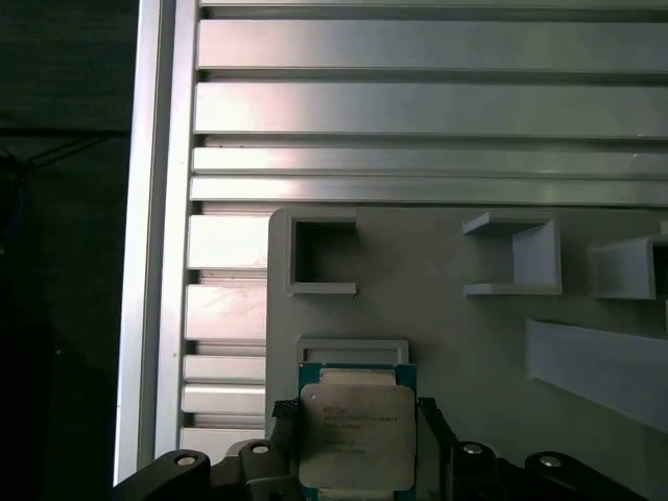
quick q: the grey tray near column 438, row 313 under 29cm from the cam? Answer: yes
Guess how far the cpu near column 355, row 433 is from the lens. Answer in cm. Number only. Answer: 15.0
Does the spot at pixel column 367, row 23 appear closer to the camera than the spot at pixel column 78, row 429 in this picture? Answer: yes
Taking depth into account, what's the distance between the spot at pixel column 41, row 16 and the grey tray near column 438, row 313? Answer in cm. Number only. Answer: 149.0
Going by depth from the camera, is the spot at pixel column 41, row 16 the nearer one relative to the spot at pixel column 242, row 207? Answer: no
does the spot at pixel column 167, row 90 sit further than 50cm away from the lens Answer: no
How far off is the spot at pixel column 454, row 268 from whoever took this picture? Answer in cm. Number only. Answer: 22.7
